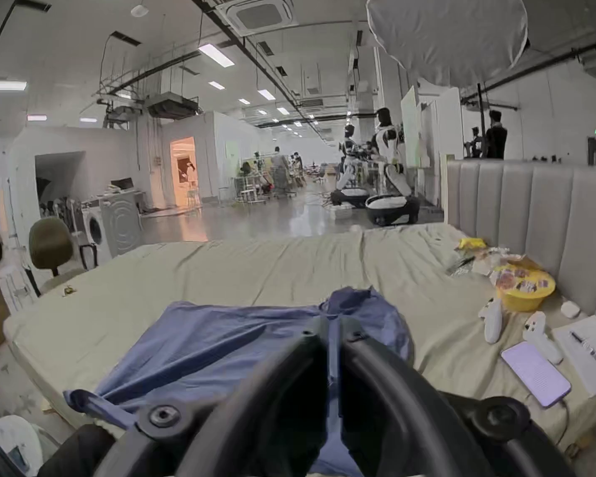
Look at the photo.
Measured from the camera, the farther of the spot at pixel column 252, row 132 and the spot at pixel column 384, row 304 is the spot at pixel column 252, row 132.
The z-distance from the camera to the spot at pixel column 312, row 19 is 4.66 m.
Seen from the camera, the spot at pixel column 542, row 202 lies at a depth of 0.42 m.
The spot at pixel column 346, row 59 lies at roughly 6.23 m from the camera.
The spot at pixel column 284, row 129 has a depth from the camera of 7.18 m.
